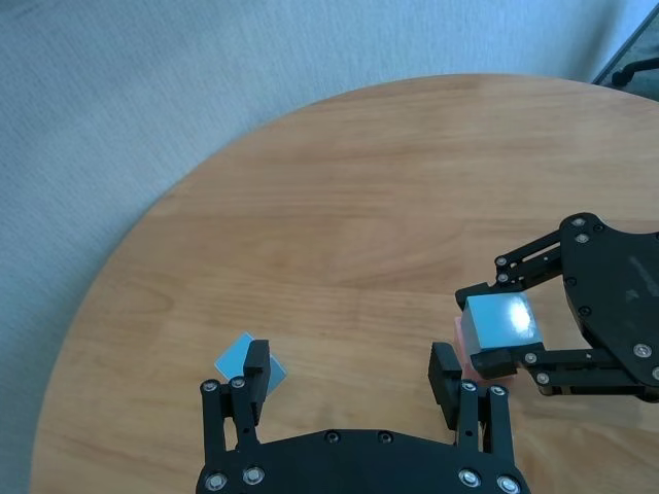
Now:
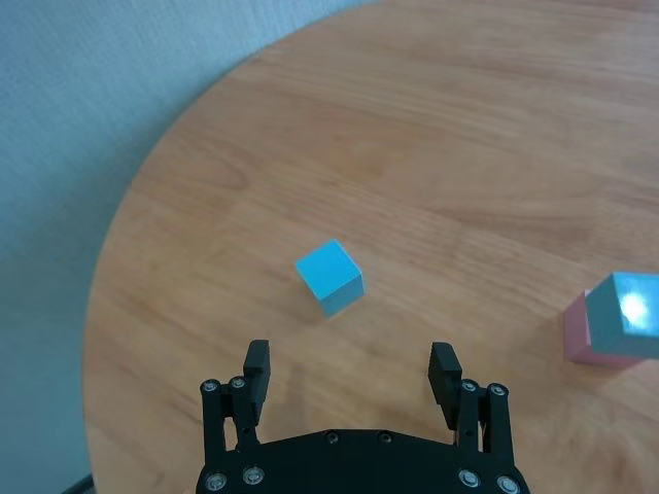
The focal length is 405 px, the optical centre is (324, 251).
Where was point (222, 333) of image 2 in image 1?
[164, 449]
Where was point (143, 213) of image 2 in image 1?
[81, 355]
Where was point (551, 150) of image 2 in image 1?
[419, 209]
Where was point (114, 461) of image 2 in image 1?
out of view
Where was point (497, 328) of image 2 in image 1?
[404, 372]
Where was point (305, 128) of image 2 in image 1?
[217, 242]
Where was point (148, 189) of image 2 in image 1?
[84, 332]
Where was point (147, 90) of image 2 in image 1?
[75, 244]
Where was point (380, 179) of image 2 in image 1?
[285, 269]
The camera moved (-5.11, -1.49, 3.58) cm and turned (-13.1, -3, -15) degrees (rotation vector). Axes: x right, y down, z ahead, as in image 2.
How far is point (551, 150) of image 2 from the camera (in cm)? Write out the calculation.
Same point in image 1: (419, 209)
Lens distortion: small
With the camera's turn undone = (419, 209) rotated by (13.1, 3, 15) degrees = (467, 142)
Shift in x = 467 − 551 = -84 px
Pixels from centre = 467 − 324 = 143 px
Depth = (focal length × move right − pixels from centre × move ahead) / shift = (405 × (-5.11) − 143 × 3.58) / (-84) = (-2069.55 − 511.94) / (-84) = -2581.49 / (-84) = 30.7 cm
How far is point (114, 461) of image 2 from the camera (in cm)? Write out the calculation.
Same point in image 1: out of view, so can't triangulate
Depth by eye ≈ 23.4 cm
